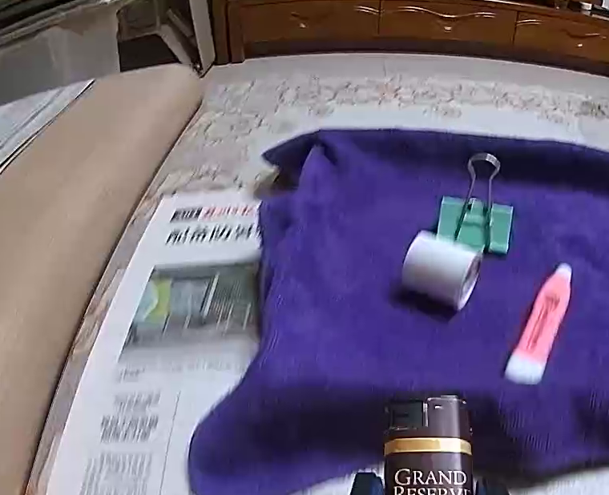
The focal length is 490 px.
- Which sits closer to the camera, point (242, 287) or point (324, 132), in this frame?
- Point (242, 287)
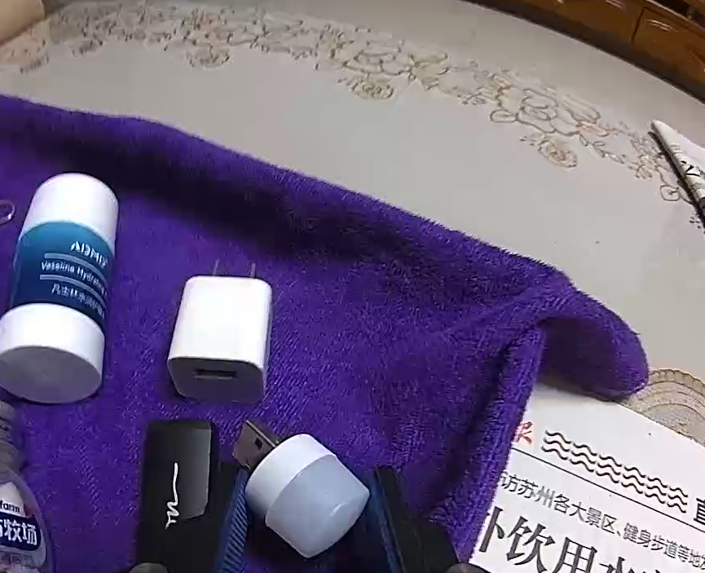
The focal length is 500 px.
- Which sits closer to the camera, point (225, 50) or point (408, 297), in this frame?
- Point (408, 297)
